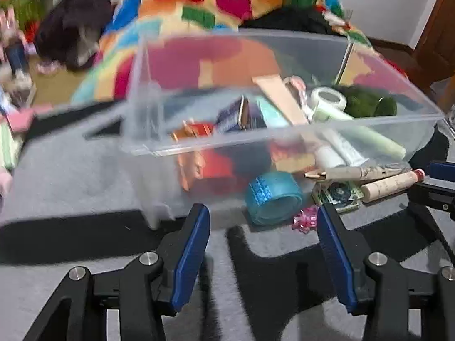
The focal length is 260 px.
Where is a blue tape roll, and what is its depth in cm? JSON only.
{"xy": [275, 199], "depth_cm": 15.7}
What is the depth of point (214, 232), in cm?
16.6
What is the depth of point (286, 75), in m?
0.302
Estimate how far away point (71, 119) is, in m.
0.217
